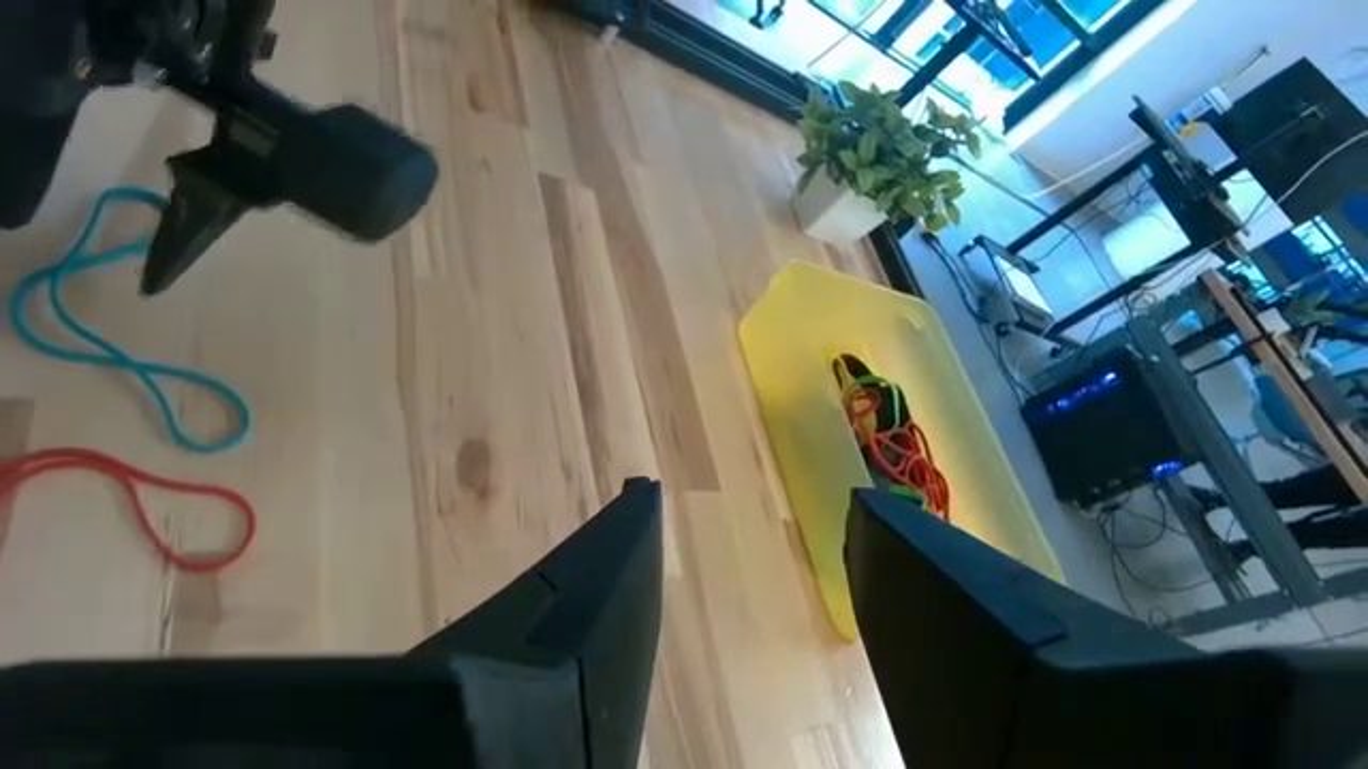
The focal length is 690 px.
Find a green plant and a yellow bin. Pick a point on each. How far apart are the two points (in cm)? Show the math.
Green plant: pixel (877, 150), depth ≈ 57.7 cm
Yellow bin: pixel (824, 312), depth ≈ 53.3 cm
Difference in the image plane ≈ 15.0 cm
Depth difference = 57.7 - 53.3 = 4.4 cm
Distance = sqrt(difference in the image plane^2 + depth difference^2) = sqrt(15.0^2 + 4.4^2) = 15.6 cm
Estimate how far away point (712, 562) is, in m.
0.383
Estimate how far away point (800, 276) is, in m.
0.483
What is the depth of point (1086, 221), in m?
3.760
